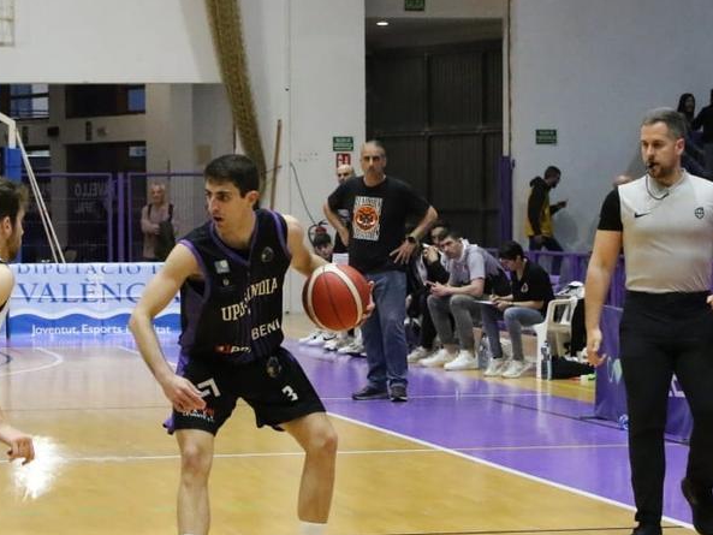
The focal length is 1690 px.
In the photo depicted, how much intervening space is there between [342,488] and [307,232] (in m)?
16.6

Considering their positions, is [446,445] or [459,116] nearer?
[446,445]

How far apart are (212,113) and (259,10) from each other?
87.6 inches

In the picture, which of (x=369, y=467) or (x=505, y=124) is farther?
(x=505, y=124)

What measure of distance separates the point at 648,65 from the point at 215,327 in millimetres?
21783

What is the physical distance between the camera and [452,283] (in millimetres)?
16604

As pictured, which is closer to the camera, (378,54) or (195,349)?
(195,349)

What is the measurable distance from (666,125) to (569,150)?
770 inches

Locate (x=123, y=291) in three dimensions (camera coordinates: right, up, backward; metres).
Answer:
(-2.98, -0.31, -21.54)

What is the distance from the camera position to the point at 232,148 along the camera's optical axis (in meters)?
26.3

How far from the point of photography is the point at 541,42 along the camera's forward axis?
87.1ft

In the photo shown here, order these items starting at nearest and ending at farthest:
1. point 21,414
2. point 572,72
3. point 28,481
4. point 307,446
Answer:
1. point 307,446
2. point 28,481
3. point 21,414
4. point 572,72

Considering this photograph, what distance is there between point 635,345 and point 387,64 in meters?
23.8

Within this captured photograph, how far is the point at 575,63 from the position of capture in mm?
26663

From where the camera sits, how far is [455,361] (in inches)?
642

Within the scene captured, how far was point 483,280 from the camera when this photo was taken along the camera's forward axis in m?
16.3

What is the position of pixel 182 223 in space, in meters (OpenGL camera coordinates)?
(-2.65, 0.68, -25.70)

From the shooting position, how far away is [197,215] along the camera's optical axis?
25.6 m

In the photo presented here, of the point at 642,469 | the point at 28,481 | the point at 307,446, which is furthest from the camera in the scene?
the point at 28,481

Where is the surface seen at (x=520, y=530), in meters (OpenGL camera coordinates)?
(0.75, -1.21, -7.77)

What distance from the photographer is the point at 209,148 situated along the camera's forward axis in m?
27.4

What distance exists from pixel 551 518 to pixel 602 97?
63.4 ft

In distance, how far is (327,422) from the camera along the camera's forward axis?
6.10 m
